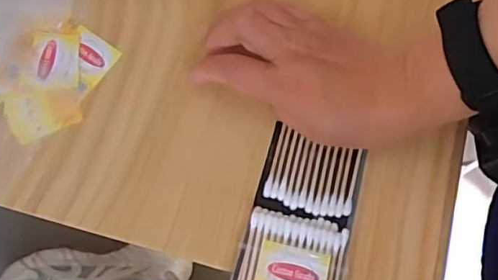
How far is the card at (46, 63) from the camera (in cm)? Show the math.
Opposite edges: (22, 70), (78, 70)
True size ≈ 3.9 cm
Size in pixels = 78 − 22 = 56 px
Focal length ≈ 560 px
Distance = focal length × true size / size in pixels = 560 × 3.9 / 56 = 39.0 cm
